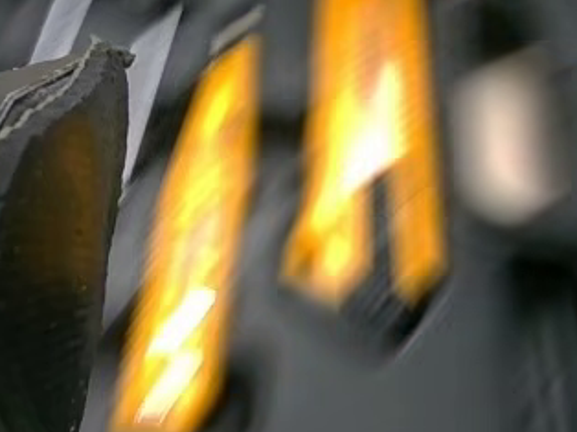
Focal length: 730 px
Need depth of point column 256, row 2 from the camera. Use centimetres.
24.8 centimetres
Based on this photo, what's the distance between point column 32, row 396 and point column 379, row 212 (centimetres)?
14.7 centimetres
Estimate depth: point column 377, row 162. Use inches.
8.4 inches
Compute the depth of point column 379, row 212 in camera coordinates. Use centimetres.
20.5 centimetres
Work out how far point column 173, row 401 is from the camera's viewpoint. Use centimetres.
16.9 centimetres
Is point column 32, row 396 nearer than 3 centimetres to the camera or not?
No
